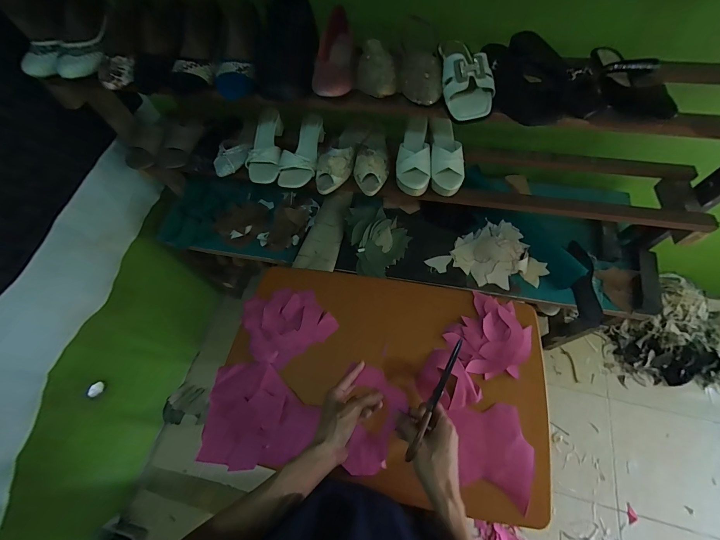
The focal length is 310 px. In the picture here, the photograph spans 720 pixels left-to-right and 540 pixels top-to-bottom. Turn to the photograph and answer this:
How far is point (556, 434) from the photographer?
4.019 ft

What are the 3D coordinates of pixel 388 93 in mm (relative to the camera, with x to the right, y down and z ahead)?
(49, -312, 539)

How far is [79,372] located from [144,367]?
0.245 m

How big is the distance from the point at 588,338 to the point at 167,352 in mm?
1817

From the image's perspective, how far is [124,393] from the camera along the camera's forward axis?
1.110 metres

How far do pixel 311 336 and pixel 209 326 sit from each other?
2.966ft

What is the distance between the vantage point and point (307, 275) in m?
0.818

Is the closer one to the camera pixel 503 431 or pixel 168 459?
pixel 503 431

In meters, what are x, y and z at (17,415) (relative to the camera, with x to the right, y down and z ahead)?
(-0.854, 0.364, 0.763)

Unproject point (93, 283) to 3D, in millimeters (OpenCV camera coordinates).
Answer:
(-769, 39, 883)

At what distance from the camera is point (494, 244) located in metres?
0.888

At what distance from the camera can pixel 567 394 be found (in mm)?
1280

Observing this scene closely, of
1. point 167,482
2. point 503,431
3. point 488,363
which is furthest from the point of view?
point 167,482

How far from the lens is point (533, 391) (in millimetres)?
675

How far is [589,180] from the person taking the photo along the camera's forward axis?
105.9 cm

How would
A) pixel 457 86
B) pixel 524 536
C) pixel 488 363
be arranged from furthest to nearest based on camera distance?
pixel 524 536 > pixel 488 363 > pixel 457 86

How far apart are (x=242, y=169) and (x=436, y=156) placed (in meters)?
0.502

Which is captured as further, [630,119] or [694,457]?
[694,457]

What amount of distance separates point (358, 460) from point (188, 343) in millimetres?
1042

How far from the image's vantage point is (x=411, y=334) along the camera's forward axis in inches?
29.58

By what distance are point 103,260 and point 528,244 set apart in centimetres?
124.6

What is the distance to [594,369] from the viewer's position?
1.296 m
